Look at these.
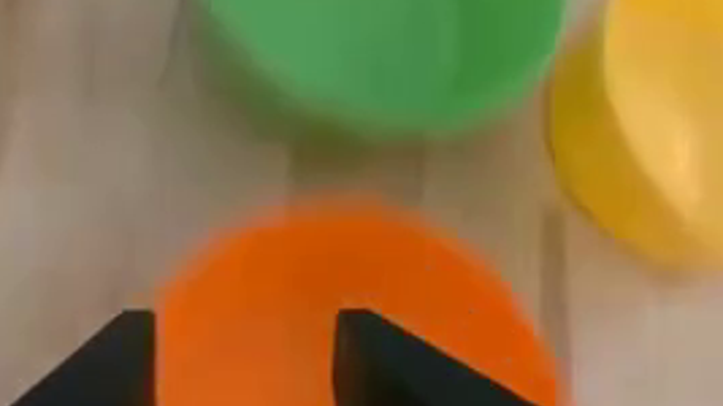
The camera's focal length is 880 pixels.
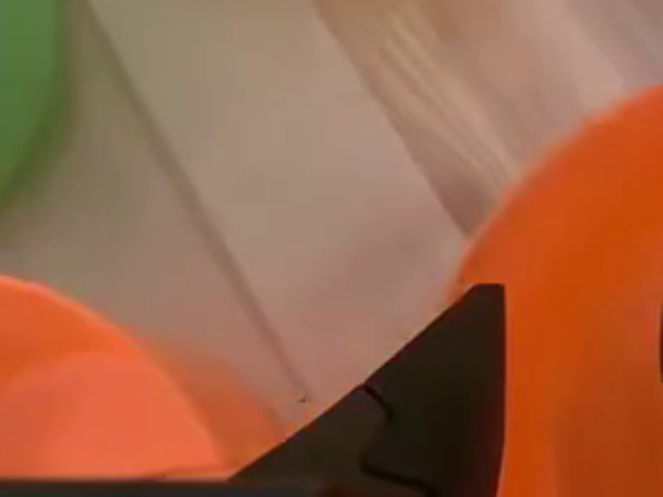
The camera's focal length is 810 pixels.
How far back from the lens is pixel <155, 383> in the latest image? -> 18.1 cm
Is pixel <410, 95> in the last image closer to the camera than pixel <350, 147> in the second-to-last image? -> Yes
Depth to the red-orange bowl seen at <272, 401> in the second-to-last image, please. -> 24.5 cm
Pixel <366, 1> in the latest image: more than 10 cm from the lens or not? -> Yes
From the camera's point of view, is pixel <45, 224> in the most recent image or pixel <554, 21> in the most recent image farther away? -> Pixel <45, 224> in the most recent image
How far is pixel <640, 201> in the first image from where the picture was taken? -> 29.4 cm
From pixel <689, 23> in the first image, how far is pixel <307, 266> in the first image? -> 19.4 cm
